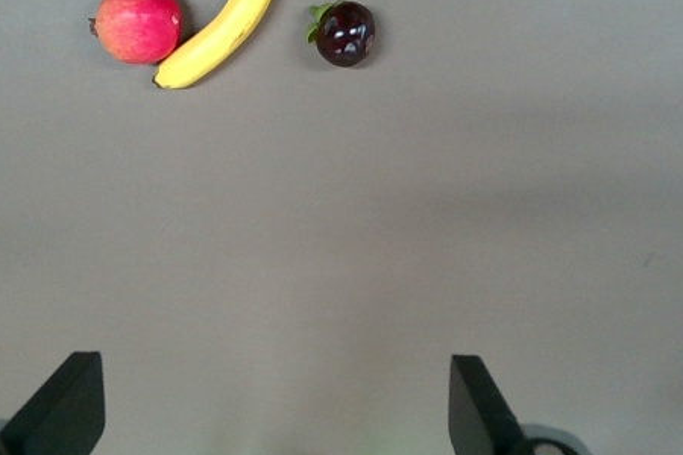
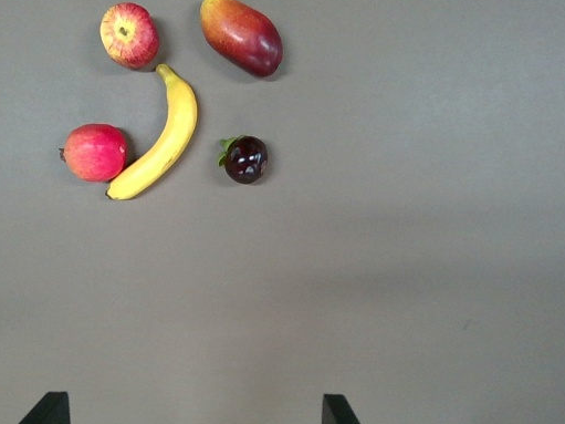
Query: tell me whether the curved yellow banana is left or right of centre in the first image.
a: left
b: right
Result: a
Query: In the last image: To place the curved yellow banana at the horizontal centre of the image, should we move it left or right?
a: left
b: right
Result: b
